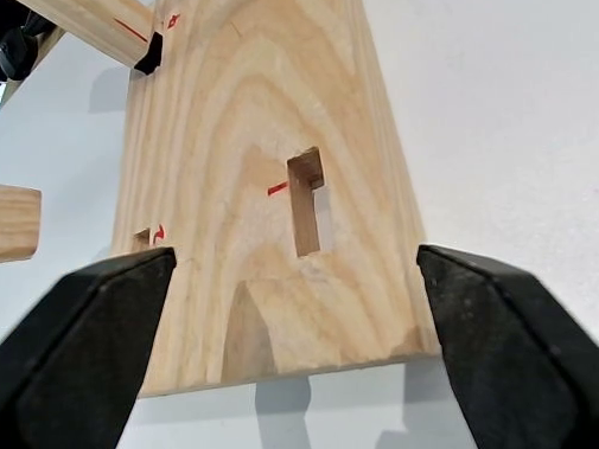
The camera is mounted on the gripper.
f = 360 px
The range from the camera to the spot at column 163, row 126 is 17.9 cm.
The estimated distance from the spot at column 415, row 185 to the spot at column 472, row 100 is 3.3 cm.
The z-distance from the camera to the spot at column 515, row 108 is 11.1 cm.
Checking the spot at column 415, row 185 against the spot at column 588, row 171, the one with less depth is the spot at column 588, row 171.
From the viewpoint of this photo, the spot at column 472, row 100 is 11.9 cm away.
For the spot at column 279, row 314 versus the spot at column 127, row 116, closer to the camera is the spot at column 279, row 314.
